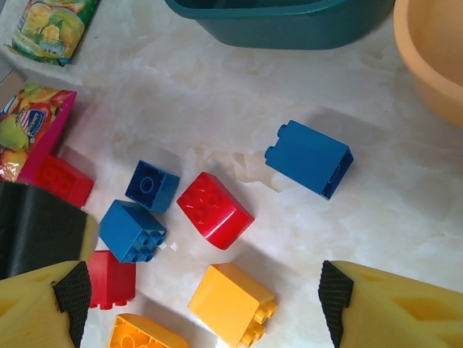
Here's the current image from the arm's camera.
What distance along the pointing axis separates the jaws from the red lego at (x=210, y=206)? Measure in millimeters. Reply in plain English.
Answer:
Close to 117 millimeters.
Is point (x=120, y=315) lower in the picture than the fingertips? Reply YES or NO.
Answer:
YES.
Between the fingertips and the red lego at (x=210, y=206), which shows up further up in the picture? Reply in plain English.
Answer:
In the picture, the red lego at (x=210, y=206) appears further up.
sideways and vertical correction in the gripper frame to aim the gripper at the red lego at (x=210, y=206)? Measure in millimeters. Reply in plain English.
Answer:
Move 4 millimeters to the right and 56 millimeters down.
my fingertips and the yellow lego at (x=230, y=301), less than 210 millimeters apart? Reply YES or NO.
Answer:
YES
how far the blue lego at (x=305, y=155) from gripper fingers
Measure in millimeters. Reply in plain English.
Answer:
115 millimeters, roughly.
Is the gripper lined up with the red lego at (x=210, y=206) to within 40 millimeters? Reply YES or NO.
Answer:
NO
